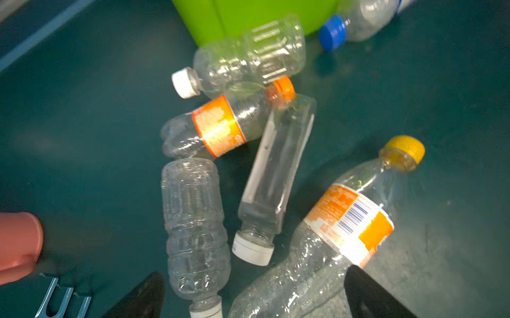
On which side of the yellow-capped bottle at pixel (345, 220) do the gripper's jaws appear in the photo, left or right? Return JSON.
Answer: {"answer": "left"}
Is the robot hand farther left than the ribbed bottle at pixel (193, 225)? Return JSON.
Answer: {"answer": false}
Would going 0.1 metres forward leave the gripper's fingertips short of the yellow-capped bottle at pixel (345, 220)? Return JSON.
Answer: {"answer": false}
